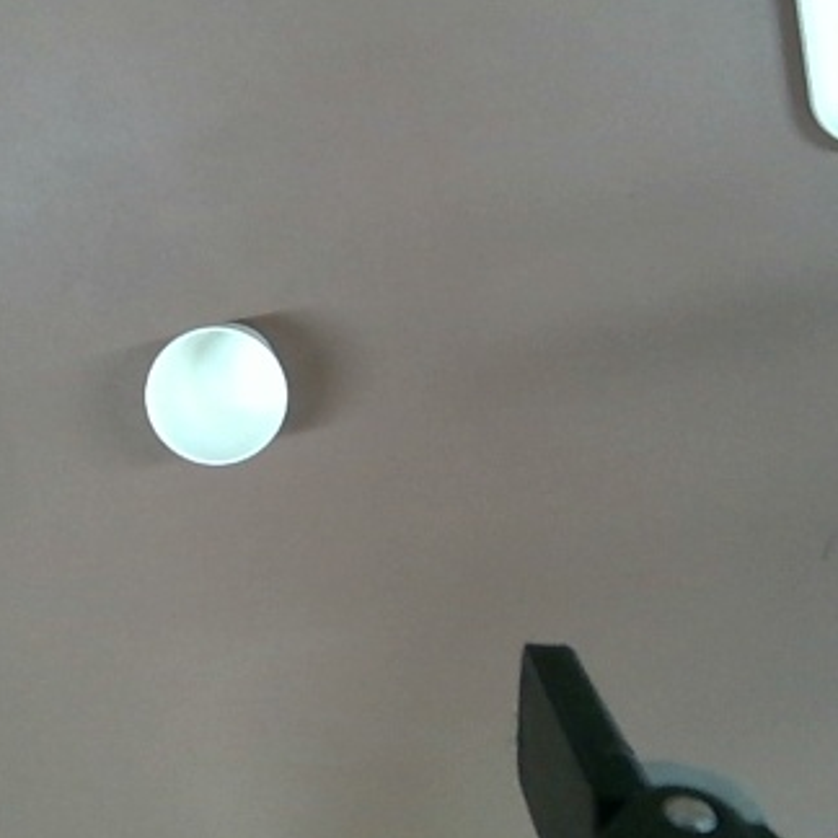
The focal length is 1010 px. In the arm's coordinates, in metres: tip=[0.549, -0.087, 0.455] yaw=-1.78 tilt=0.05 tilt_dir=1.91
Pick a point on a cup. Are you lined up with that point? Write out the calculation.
Cup: pixel (218, 397)
Spot straight below the gripper: (301, 335)
Offset right in the picture ≈ -0.043 m
Offset up in the picture ≈ -0.022 m
Picture right, in the arm's axes = (cos(yaw), sin(yaw)) = (cos(-1.78), sin(-1.78)) = (-0.208, -0.978)
Picture up, in the arm's axes = (-sin(yaw), cos(yaw)) = (0.978, -0.208)
Move = offset right * picture right + offset up * picture up = -0.043 * (-0.208, -0.978) + (-0.022) * (0.978, -0.208) = (-0.013, 0.047) m
Goal = tip + move = (0.549, -0.087) + (-0.013, 0.047) = (0.536, -0.040) m
Distance to move = sqrt((-0.013)^2 + 0.047^2) = 0.049 m
Lined up (within 0.02 m)? 0.049 >= 0.02, so no
